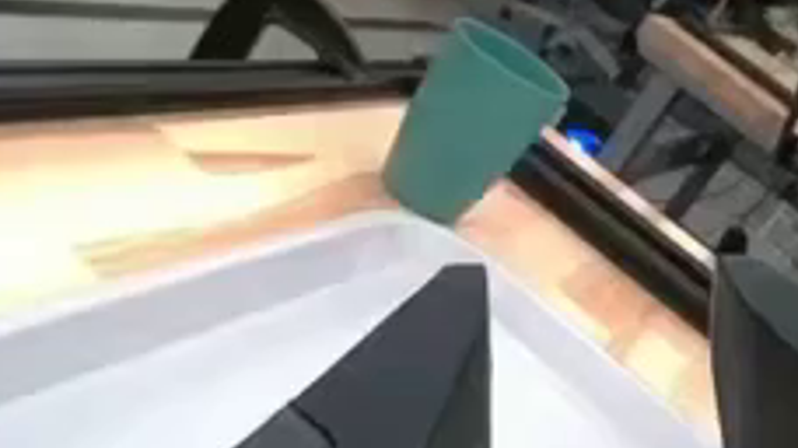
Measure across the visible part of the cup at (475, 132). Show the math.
Real span ≈ 6.8 cm
Edge pixels: (415, 95), (516, 158)
Span in pixels = sqrt((516 - 415)^2 + (158 - 95)^2) = 119 px
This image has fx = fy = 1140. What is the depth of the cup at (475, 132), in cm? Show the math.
Depth = focal length * real span / span in pixels = 1140 * 6.8 / 119 = 65.1 cm
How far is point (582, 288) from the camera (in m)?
0.715
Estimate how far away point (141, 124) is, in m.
0.554
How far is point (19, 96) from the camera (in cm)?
48.0
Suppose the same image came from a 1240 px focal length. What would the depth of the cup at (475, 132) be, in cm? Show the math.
Depth = focal length * real span / span in pixels = 1240 * 6.8 / 119 = 70.9 cm
